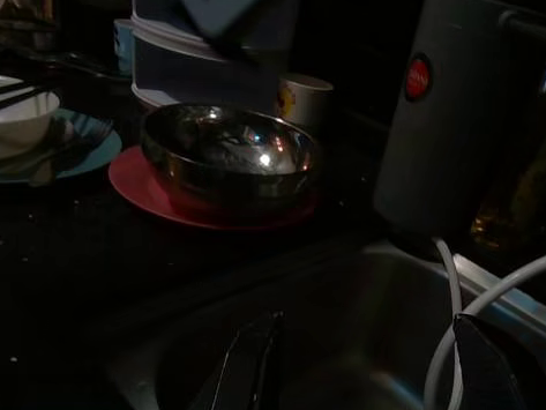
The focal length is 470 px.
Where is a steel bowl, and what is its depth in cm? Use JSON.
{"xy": [241, 142], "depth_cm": 48.9}
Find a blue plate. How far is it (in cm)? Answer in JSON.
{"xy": [107, 150], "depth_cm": 51.3}
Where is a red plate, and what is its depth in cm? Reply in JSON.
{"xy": [131, 173], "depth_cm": 48.0}
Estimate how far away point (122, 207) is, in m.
0.44
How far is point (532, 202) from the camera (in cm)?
49.8
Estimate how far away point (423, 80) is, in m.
0.46
